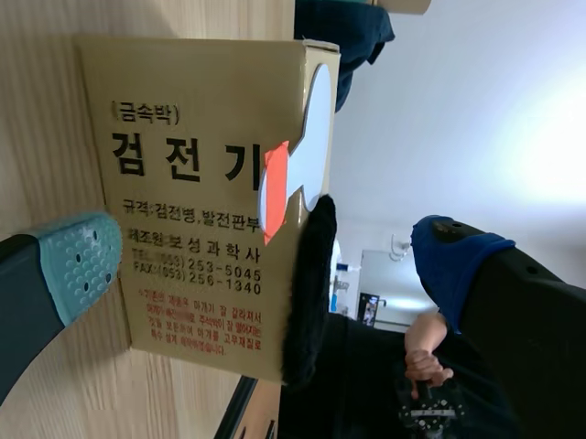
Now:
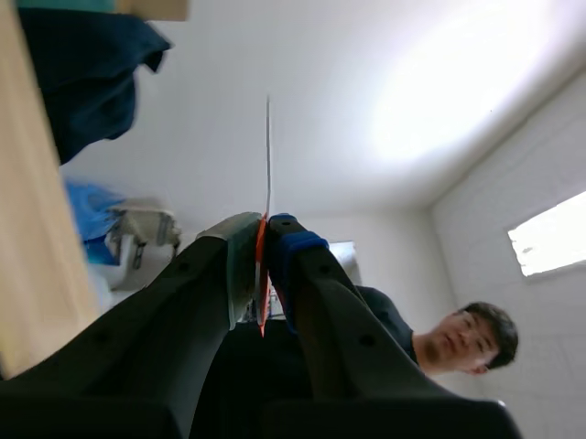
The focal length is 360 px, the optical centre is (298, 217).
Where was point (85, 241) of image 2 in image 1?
hidden
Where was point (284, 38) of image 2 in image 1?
[486, 40]
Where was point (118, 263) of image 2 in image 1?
hidden
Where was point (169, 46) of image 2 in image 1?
[392, 37]
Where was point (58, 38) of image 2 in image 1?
[318, 24]
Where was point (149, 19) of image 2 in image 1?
[390, 11]
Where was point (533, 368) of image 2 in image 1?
out of view
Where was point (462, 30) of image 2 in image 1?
out of view
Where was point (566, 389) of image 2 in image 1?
out of view
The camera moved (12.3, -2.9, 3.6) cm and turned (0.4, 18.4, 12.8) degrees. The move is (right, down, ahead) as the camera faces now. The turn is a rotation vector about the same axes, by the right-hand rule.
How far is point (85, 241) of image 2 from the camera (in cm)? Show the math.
Same point in image 1: hidden, so can't triangulate
Estimated depth ~ 186.6 cm
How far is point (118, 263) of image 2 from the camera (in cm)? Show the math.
Same point in image 1: hidden, so can't triangulate
Estimated depth ~ 207.6 cm
